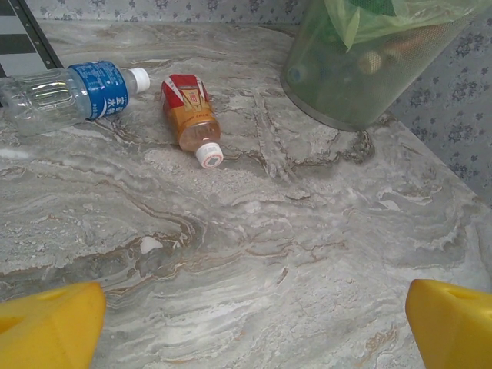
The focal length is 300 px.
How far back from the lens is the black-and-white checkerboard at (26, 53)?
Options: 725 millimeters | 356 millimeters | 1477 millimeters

356 millimeters

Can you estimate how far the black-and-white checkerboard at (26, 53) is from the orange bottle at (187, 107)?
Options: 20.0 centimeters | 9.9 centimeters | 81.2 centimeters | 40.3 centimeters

20.0 centimeters

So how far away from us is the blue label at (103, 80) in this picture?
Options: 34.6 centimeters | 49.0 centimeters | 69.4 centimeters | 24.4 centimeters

34.6 centimeters

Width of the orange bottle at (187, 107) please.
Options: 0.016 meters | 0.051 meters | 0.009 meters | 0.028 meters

0.051 meters

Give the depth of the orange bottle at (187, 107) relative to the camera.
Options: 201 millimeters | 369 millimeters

369 millimeters

